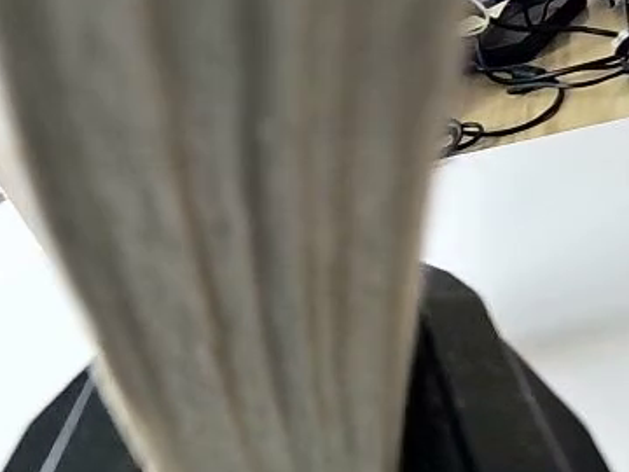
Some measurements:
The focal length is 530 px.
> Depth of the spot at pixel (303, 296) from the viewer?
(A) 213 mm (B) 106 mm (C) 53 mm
C
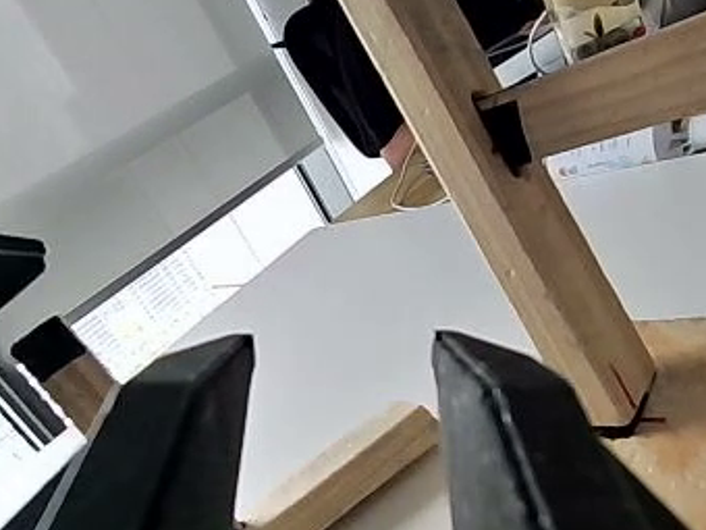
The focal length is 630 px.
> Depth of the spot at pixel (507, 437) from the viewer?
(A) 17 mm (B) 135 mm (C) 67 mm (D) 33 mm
C
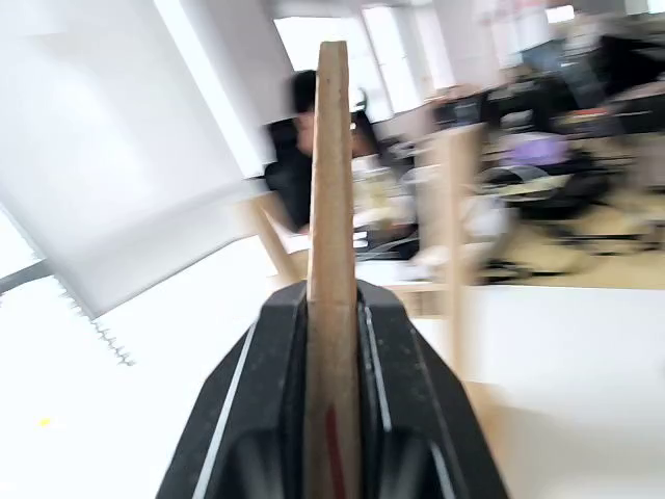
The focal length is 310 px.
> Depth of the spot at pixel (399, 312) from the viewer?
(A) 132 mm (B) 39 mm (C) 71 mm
C
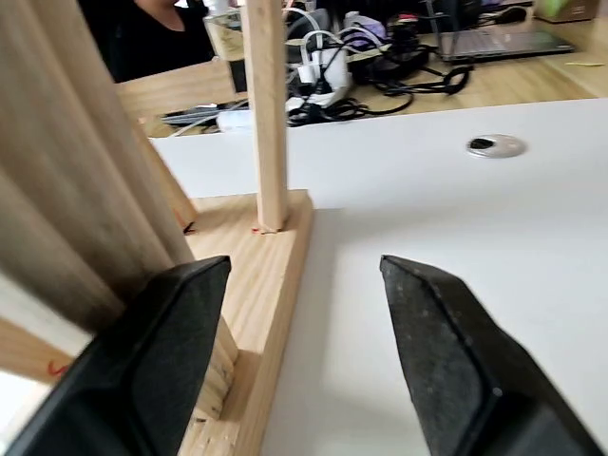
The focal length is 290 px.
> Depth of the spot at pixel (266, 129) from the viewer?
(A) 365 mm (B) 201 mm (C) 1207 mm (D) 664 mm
B
